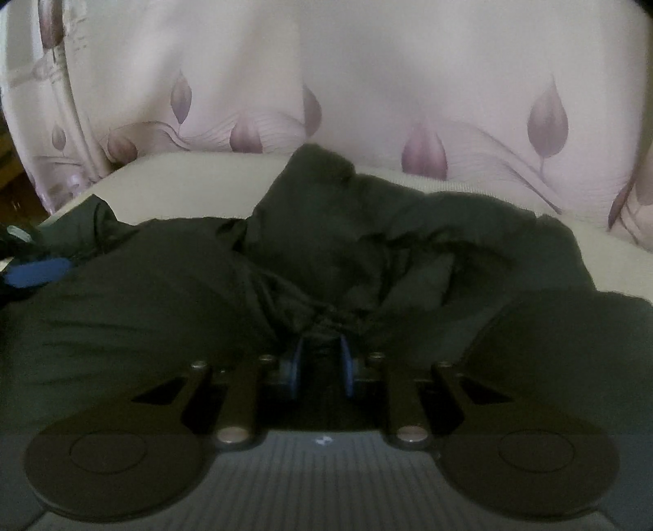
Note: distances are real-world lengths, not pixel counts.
Please determine how far apart pixel (x=556, y=132) and pixel (x=390, y=100) are. Tell me briefly. 19.7 centimetres
Give the pixel coordinates of a curtain. (x=367, y=82)
between pixel (x=381, y=210) and pixel (x=243, y=62) which is further from camera
Answer in a sentence. It would be pixel (x=243, y=62).
Give a pixel on a cream bed cover, and its distance along the optical axis in centimetres. (x=196, y=184), 34.5 centimetres
